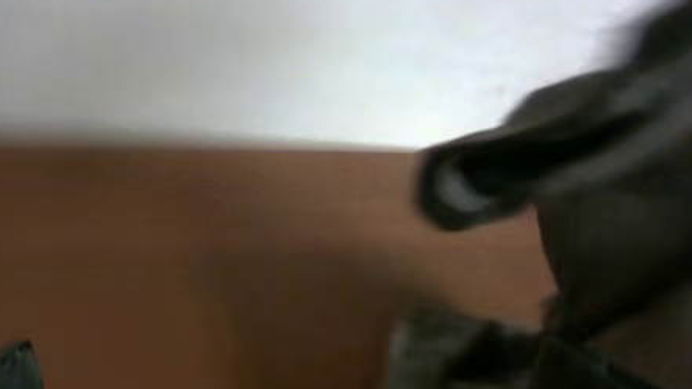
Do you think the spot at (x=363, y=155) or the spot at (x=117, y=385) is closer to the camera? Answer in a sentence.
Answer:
Of the spot at (x=363, y=155) and the spot at (x=117, y=385), the camera is closer to the spot at (x=117, y=385).
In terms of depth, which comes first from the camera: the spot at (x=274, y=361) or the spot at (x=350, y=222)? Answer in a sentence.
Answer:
Of the spot at (x=274, y=361) and the spot at (x=350, y=222), the shallower in depth is the spot at (x=274, y=361).
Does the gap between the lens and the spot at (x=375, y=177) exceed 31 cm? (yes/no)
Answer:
yes
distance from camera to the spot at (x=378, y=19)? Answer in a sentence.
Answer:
Along the camera's viewing axis, the spot at (x=378, y=19) is 49.9 cm out.
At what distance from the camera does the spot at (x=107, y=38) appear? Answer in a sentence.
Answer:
The distance between the lens and the spot at (x=107, y=38) is 44.0 cm.
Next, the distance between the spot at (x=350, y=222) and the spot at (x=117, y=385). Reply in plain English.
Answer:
Straight-line distance, the spot at (x=350, y=222) to the spot at (x=117, y=385): 26.8 cm.
